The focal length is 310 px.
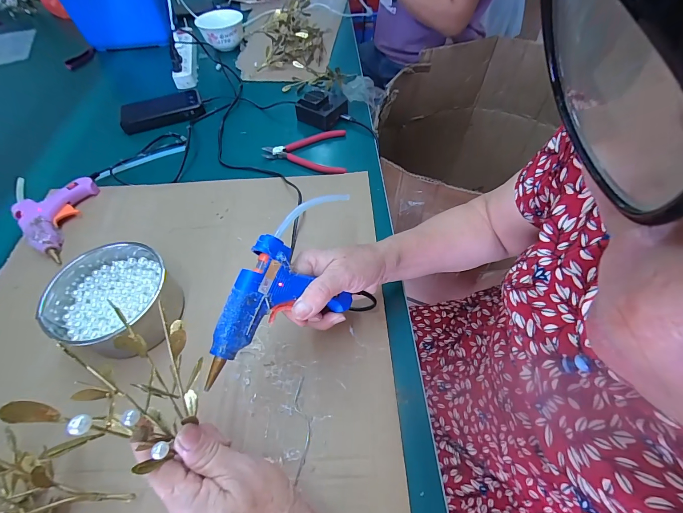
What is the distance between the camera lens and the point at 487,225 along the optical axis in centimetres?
38.1

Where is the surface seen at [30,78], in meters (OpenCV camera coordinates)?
(-0.823, -0.471, 0.827)

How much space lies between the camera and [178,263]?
1.421 feet

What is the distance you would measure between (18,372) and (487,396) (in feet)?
1.827

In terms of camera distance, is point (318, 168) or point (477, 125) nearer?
point (318, 168)

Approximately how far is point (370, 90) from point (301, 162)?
0.787ft

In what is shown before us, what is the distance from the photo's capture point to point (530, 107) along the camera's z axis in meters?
0.951

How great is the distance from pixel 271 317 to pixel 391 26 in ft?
3.379

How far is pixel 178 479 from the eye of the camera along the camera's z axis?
0.207m

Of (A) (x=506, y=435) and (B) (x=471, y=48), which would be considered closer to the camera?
(A) (x=506, y=435)

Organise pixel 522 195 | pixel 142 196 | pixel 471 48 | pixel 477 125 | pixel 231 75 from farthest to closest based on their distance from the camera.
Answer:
pixel 477 125
pixel 471 48
pixel 231 75
pixel 142 196
pixel 522 195

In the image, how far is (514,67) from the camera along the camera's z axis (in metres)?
0.935

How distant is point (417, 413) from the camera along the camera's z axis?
12.64 inches

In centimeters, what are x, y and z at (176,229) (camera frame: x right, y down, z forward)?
(-24.5, -4.0, 46.5)

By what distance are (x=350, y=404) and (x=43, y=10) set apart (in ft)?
5.948

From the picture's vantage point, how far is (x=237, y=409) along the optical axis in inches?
12.57

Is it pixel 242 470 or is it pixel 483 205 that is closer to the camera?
pixel 242 470

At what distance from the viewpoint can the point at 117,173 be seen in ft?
1.855

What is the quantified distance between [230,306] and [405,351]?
204 millimetres

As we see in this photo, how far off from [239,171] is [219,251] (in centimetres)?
17.8

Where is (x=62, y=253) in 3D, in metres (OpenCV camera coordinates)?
(-0.403, -0.005, 0.451)

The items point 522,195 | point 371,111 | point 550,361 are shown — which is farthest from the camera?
point 371,111

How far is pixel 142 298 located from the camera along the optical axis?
0.369 metres
